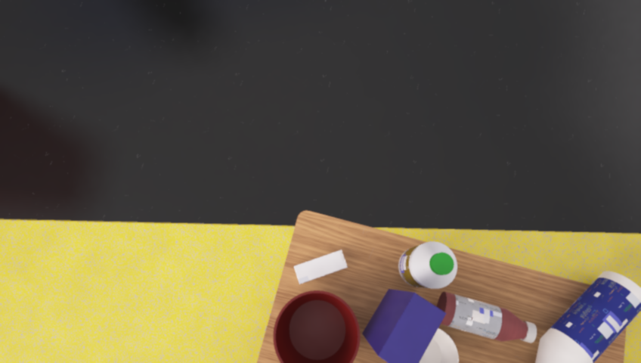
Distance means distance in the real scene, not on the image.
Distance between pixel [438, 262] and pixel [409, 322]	10.5cm
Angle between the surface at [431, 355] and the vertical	90°
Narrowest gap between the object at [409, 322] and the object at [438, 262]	2.5cm
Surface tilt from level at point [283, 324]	78°
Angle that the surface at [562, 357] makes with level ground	34°
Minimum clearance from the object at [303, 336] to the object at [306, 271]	2.4cm
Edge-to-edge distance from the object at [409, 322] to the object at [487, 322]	4.2cm
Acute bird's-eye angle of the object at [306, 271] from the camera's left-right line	19°
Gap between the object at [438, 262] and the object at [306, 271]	8.7cm
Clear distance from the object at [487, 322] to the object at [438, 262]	1.8cm
